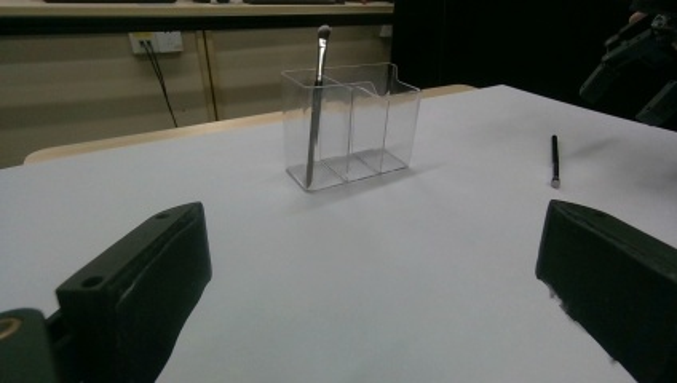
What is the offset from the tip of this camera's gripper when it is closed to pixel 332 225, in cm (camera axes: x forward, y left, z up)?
(17.5, 1.5, -2.1)

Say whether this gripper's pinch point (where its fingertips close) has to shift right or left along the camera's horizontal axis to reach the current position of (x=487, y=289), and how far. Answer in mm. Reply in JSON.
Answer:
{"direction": "right", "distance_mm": 91}

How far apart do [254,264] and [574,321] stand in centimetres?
21.2

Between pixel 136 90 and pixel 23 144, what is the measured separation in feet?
1.318

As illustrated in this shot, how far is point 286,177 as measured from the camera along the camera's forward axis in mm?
355

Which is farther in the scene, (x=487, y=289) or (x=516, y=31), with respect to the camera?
(x=516, y=31)

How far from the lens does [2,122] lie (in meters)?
1.114

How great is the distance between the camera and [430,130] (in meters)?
0.483

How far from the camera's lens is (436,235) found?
0.929 feet

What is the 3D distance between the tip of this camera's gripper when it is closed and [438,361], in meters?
0.123

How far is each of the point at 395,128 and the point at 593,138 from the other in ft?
1.086

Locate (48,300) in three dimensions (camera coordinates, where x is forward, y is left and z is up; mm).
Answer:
(213, 180, -68)

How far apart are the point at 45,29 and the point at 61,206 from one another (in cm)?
82.1

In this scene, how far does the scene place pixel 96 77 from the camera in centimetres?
120.8

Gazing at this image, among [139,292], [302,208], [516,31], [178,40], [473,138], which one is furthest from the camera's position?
[178,40]

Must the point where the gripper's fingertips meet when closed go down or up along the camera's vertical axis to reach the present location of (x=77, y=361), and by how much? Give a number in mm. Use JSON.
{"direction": "down", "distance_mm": 20}

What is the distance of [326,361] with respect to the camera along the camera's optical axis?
0.186 metres

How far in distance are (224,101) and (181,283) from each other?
1582 mm

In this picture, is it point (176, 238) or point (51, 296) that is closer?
point (176, 238)

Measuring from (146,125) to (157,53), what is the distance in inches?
11.06

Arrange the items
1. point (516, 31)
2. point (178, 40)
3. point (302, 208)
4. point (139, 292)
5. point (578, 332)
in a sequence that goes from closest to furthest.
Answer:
point (139, 292), point (578, 332), point (302, 208), point (516, 31), point (178, 40)

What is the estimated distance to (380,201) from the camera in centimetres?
32.3

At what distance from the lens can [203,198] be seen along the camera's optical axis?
12.46 inches

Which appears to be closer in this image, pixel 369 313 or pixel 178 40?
pixel 369 313

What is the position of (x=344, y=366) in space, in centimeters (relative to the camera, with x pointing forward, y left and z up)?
(18.4, -0.3, -9.3)

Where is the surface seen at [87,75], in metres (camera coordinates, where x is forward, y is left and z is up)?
(1.190, 0.874, 0.401)

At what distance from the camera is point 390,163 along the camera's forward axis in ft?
1.193
